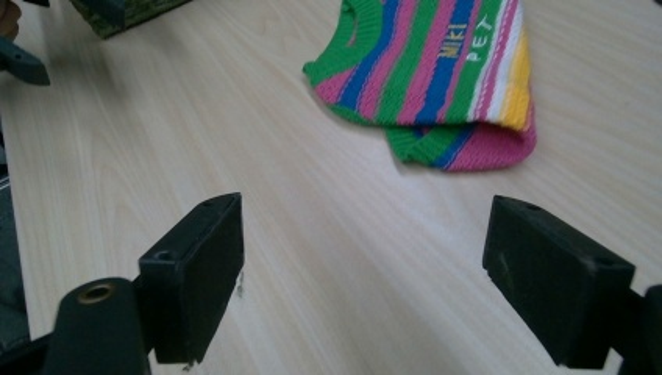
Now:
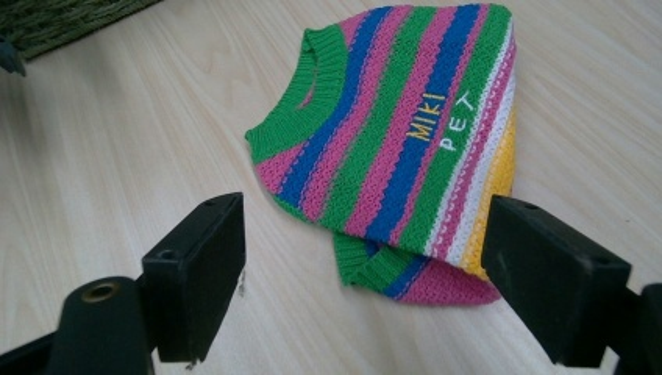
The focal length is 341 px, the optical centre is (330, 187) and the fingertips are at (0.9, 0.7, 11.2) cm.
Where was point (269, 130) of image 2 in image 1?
[323, 62]
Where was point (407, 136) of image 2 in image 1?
[439, 56]
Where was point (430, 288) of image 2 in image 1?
[473, 155]
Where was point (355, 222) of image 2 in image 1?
[405, 114]
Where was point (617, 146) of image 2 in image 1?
[611, 55]
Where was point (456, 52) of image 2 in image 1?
out of view
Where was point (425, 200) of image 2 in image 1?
[461, 93]
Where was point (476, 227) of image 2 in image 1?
[507, 95]
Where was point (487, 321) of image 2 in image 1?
[524, 178]
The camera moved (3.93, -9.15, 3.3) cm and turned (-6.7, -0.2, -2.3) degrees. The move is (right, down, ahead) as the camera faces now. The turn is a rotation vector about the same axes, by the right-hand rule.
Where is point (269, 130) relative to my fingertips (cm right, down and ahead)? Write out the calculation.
In image 1: (323, 62)
Lens distortion: small
Without the rotation = (323, 62) rotated by (6.7, 0.2, 2.3) degrees = (330, 14)
Shift in y = 14 - 130 = -116 px
Pixels from centre = 14 - 187 = -173 px
Depth = (focal length * move down - pixels from centre * move ahead) / shift = (341 * (-9.15) - (-173) * 3.3) / (-116) = (-3120.15 - (-570.9)) / (-116) = -2549.25 / (-116) = 22.0 cm
Right of the camera = (x - centre x) * depth / focal length = (269 - 330) * 22.0 / 341 = -3.9 cm
Down from the camera = (y - centre y) * depth / focal length = (130 - 187) * 22.0 / 341 = -3.7 cm
Offset = (right, down, depth) - fingertips = (-3.9, -3.7, 22.0) - (0.9, 0.7, 11.2) = (-4.8, -4.4, 10.8) cm
If I closed now, would that point be between the fingertips? no
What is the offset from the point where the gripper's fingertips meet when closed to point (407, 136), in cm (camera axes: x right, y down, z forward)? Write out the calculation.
In image 1: (439, 56)
Lens distortion: small
Without the rotation = (439, 56) rotated by (6.7, 0.2, 2.3) degrees = (452, 13)
Shift in y = 13 - 136 = -123 px
Pixels from centre = 13 - 187 = -174 px
Depth = (focal length * move down - pixels from centre * move ahead) / shift = (341 * (-9.15) - (-174) * 3.3) / (-123) = (-3120.15 - (-574.2)) / (-123) = -2545.95 / (-123) = 20.7 cm
Right of the camera = (x - centre x) * depth / focal length = (407 - 330) * 20.7 / 341 = 4.7 cm
Down from the camera = (y - centre y) * depth / focal length = (136 - 187) * 20.7 / 341 = -3.1 cm
Offset = (right, down, depth) - fingertips = (4.7, -3.1, 20.7) - (0.9, 0.7, 11.2) = (3.8, -3.8, 9.5) cm
If I closed now, would that point be between the fingertips? no
